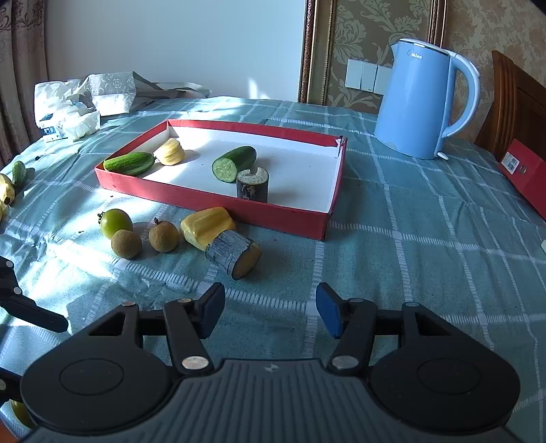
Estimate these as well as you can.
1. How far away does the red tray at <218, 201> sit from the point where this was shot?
It's about 24.9cm away.
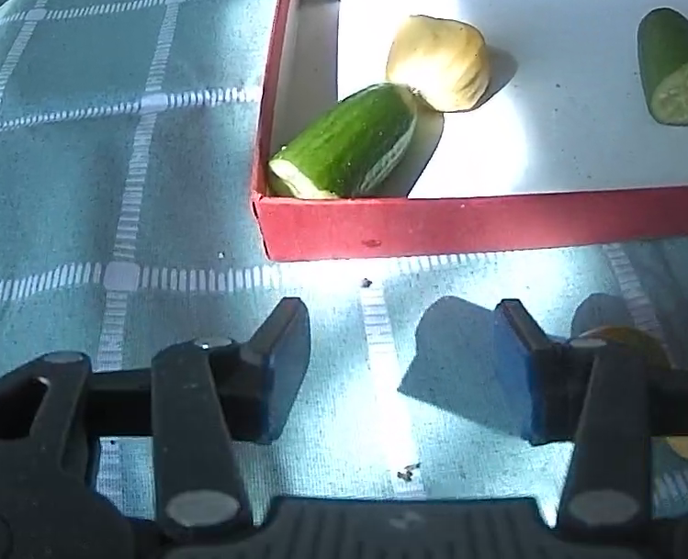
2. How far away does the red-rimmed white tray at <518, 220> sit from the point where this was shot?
It's about 22.4cm away.
